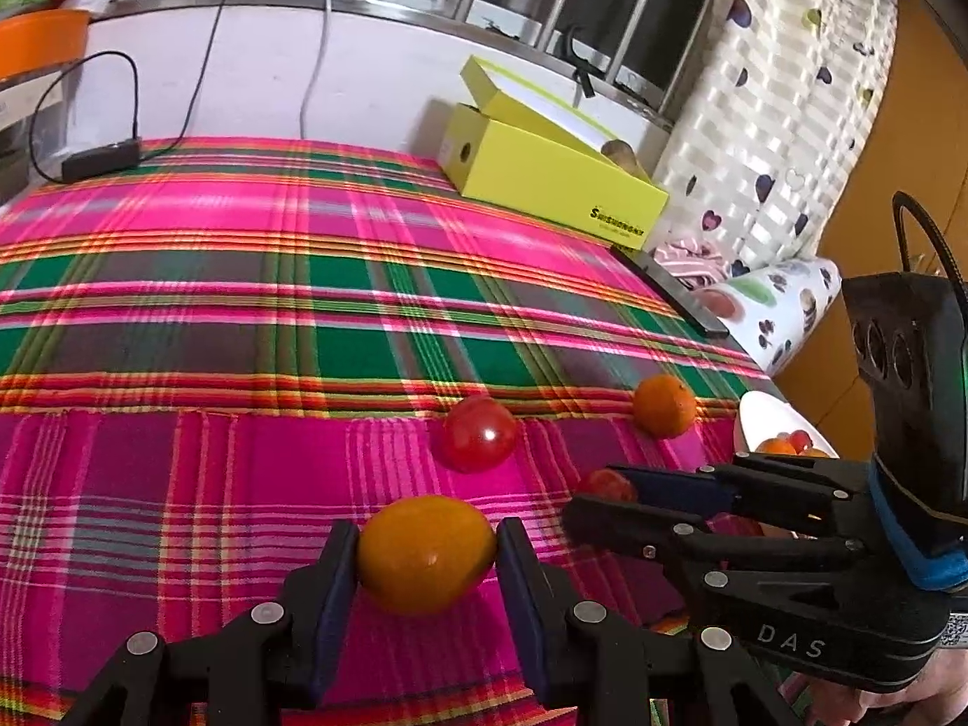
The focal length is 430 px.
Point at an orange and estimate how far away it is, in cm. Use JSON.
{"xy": [425, 549], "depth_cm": 10.1}
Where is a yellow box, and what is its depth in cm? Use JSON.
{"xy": [502, 164], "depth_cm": 40.1}
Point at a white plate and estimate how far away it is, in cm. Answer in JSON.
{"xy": [763, 417], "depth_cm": 25.6}
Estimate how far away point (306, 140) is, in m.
0.47
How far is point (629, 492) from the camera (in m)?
0.16
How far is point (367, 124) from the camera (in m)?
0.52
